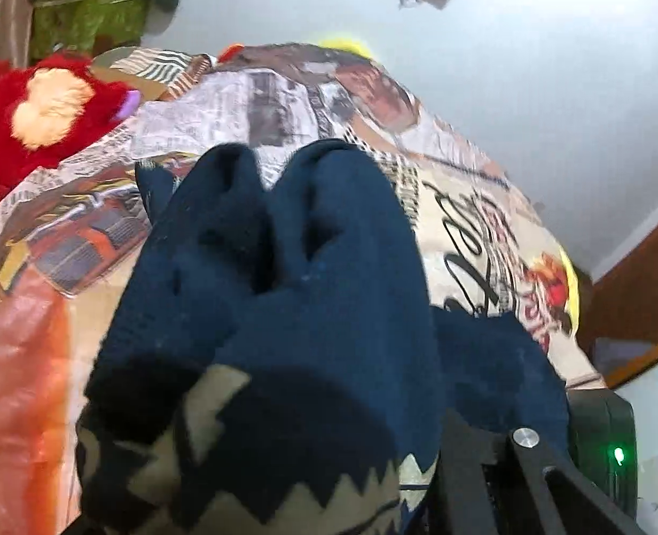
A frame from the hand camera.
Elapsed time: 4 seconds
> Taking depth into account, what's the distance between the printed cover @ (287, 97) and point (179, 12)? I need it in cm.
116.9
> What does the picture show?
A bunched-up dark blue cloth with a pale zigzag pattern over a bed with a printed cover, with part of a black gripper device in view.
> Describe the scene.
A dark blue piece of fabric with a pale jagged pattern is bunched up in front of the camera, above a bed with a colorful printed cover. A fluffy red item with a cream patch lies at the left, and a pale wall is behind the bed. Part of a black device with a small green light shows at the lower right.
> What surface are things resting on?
A bed with a printed cover
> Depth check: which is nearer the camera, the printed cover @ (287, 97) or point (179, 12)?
printed cover @ (287, 97)
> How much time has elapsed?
4 seconds have elapsed.
